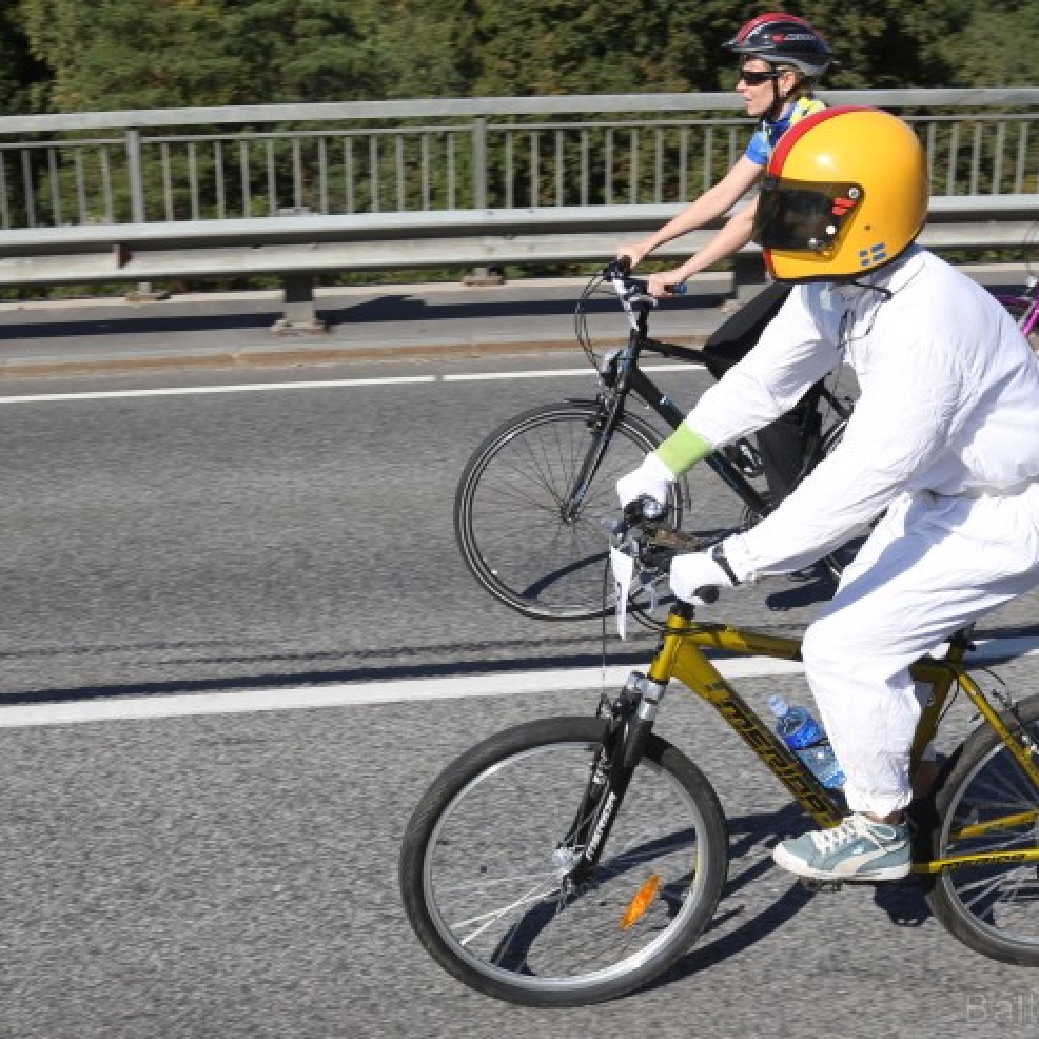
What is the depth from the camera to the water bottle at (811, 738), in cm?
446.9
